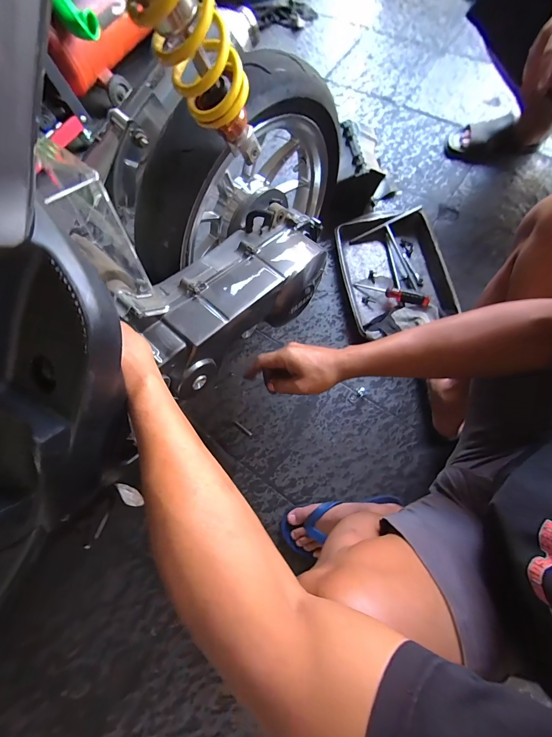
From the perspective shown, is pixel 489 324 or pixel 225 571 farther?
pixel 489 324

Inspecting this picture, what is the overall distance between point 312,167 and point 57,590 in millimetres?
996

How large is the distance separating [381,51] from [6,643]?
74.15 inches

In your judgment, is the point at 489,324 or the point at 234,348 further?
the point at 234,348

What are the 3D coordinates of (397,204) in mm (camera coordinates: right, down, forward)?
(343, -462, 857)

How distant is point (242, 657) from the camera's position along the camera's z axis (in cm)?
18.5

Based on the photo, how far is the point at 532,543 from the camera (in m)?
0.236

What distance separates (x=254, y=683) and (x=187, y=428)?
187 mm

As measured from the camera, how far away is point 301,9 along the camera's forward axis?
1101 mm

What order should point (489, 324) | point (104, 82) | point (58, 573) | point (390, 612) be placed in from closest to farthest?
point (390, 612)
point (489, 324)
point (58, 573)
point (104, 82)

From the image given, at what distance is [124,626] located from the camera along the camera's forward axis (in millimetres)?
642

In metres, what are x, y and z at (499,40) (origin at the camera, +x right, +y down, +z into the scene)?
(0.451, -0.661, 0.612)

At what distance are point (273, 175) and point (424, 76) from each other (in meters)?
0.819

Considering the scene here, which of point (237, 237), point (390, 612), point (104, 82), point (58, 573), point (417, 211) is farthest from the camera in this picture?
point (104, 82)

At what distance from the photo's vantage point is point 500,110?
2.840ft

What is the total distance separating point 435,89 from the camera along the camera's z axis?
92.5 centimetres

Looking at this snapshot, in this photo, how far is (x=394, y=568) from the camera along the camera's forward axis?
0.918 ft

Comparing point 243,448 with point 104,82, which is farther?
point 104,82

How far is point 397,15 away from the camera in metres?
1.041

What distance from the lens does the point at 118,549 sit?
0.709 m

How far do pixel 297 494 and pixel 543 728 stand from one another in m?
0.559

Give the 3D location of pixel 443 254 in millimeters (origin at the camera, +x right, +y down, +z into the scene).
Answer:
(437, -296, 790)

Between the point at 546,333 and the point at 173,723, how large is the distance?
36.11 inches
